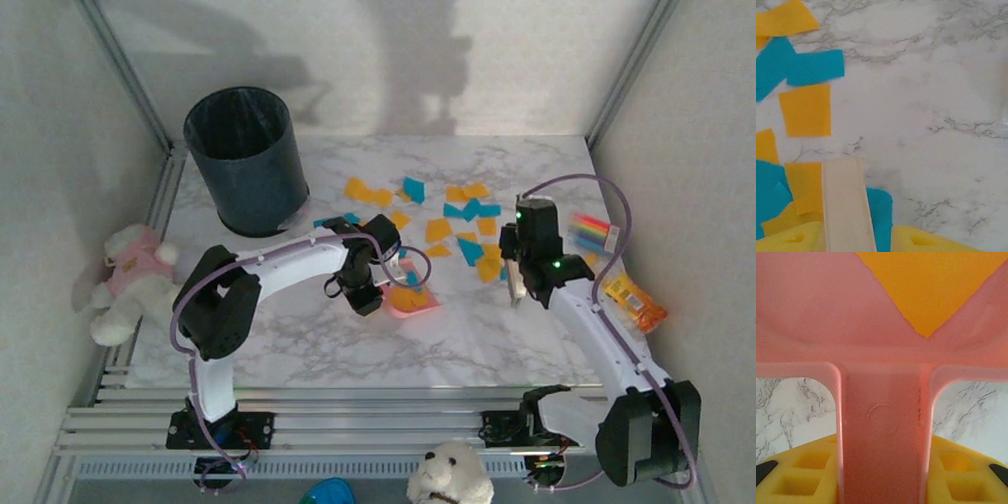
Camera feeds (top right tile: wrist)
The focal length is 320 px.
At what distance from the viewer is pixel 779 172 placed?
0.877ft

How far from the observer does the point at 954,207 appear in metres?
0.279

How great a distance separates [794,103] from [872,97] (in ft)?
0.248

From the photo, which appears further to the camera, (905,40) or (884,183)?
(905,40)

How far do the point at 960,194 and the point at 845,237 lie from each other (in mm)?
213

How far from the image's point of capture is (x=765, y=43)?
0.316m

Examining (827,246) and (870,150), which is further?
(870,150)

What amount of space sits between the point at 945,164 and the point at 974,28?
167 millimetres

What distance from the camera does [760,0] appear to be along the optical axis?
1.113 feet

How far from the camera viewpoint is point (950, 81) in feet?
1.085

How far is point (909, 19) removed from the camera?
35.6 cm

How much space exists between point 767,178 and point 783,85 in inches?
3.61

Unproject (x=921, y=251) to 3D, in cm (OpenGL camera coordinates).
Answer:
(0.9, -2.8, -7.3)

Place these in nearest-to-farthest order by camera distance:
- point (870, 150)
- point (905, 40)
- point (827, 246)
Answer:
1. point (827, 246)
2. point (870, 150)
3. point (905, 40)

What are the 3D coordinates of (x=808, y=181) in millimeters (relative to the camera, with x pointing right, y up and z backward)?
(-63, -47, -267)

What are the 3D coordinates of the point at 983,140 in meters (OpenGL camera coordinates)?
(0.095, -0.013, -0.309)

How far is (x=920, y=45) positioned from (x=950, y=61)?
36mm

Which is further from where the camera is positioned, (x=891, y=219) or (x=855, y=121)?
(x=855, y=121)

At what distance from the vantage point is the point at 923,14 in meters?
0.362

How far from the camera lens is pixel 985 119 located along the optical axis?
318 mm

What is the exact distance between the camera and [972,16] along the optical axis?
0.370m

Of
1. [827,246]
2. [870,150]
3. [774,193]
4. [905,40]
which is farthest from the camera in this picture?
[905,40]

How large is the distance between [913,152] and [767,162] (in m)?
0.130
